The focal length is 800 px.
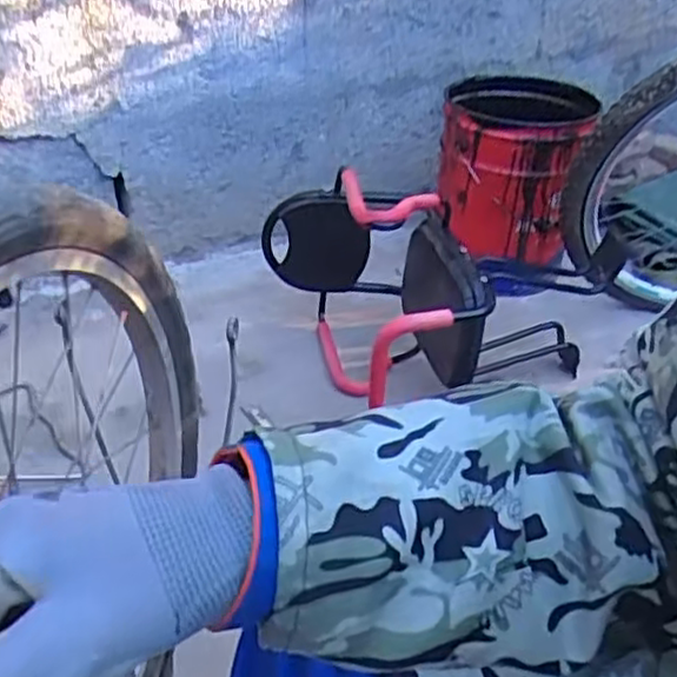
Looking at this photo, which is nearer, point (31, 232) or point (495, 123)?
point (31, 232)

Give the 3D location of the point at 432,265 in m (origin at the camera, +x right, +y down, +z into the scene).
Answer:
(0.159, -0.124, 1.350)

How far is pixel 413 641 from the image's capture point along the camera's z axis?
32.1cm

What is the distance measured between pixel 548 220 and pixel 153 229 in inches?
29.64

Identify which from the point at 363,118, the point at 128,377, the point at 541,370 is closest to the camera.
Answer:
the point at 128,377

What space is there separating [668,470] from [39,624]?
263 millimetres

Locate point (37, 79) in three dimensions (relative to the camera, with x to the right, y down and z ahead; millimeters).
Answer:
(-503, -432, 1309)

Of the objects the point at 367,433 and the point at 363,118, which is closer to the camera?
the point at 367,433

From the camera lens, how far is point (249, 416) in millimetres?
1238

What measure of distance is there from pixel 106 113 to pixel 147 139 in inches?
3.61

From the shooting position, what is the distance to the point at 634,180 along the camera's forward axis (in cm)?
179.0

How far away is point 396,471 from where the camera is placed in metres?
0.32

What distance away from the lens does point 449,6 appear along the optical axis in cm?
164.6

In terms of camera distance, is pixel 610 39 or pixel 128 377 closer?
pixel 128 377

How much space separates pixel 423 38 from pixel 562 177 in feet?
1.48

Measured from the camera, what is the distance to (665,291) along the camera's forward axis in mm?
1514

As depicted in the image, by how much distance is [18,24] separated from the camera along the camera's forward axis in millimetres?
1248

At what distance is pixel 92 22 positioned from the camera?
1296mm

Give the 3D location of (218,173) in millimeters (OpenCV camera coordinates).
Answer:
(-236, -324, 1553)

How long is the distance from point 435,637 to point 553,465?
9.3 cm

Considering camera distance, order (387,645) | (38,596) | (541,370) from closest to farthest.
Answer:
(38,596) → (387,645) → (541,370)

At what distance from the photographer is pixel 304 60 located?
154.0cm

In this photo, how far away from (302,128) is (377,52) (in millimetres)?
221
